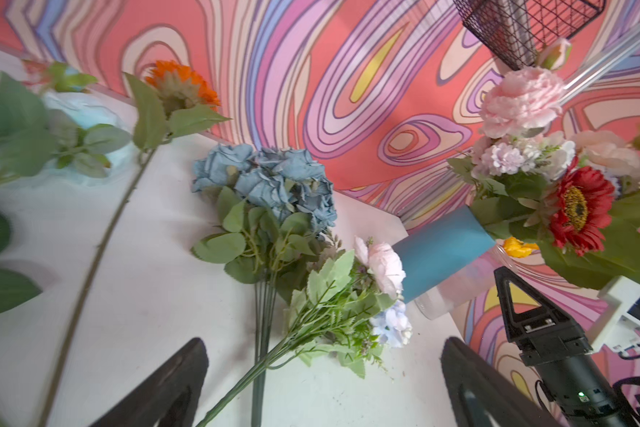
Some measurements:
If the photo were cut vertically halfway between the blue vase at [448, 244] and the orange sunflower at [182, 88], would the blue vase be on the left or right piece? Answer: right
Using top-left origin pixel coordinates, which of the blue vase or the orange sunflower has the maximum vertical coordinate? Answer: the blue vase
Reading the objects left to right like words in a sentence, does the orange sunflower come before or after the blue vase? Answer: before
Printing this photo line by line beginning at the top, would the orange sunflower start printing later than the blue vase? Answer: no
